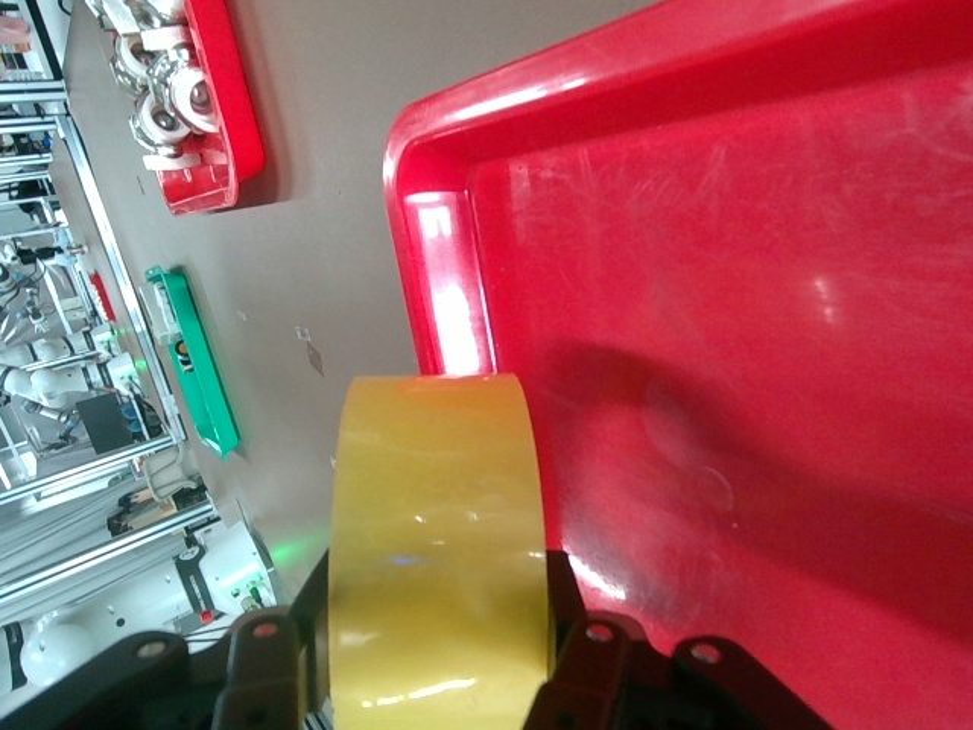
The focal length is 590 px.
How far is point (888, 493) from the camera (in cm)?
14.9
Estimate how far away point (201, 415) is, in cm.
111.8
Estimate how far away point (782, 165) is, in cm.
14.4
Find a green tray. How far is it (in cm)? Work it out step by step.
Position in the image: (221, 441)
Endpoints: (163, 271), (225, 457)
Size in pixels = sqrt((225 - 163)^2 + (457 - 271)^2) = 196 px
Actual size: about 31.5 cm
Depth = focal length * actual size / size in pixels = 590 * 31.5 / 196 = 94.8 cm
